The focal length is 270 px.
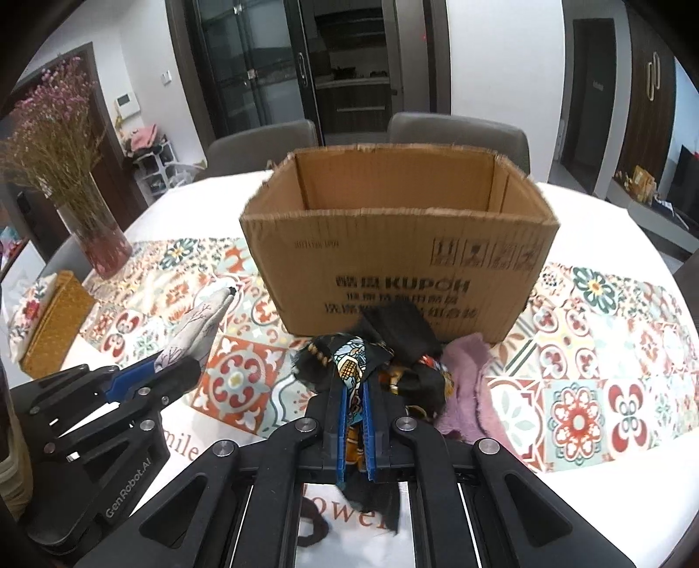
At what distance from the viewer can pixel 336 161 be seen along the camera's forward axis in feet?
0.89

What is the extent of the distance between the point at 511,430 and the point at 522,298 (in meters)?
0.12

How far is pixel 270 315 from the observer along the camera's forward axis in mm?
320

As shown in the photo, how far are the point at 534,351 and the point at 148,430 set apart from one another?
0.33 metres

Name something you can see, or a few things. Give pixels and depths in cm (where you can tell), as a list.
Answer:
- purple fluffy cloth [467,385]: 21.0 cm
- woven yellow mat [52,323]
- black patterned silk scarf [349,358]: 11.2 cm
- open cardboard box [402,244]: 17.4 cm

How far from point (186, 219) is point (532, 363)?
719mm

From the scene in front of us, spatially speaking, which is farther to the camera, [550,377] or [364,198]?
[364,198]

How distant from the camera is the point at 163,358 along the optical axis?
12.8 centimetres

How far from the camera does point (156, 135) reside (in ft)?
4.17

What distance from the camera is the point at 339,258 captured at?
191mm

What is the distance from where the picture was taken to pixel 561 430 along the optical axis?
183 millimetres

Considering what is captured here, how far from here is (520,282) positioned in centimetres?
18.2

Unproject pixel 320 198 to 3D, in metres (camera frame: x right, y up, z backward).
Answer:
(-0.040, 0.124, -0.308)

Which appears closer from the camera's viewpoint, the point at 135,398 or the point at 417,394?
the point at 135,398

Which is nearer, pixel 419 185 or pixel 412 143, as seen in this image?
pixel 419 185

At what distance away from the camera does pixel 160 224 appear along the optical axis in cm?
56.0

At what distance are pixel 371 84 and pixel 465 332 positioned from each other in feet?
11.05

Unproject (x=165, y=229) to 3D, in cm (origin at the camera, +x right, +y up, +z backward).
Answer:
(-46.9, 17.9, -53.6)
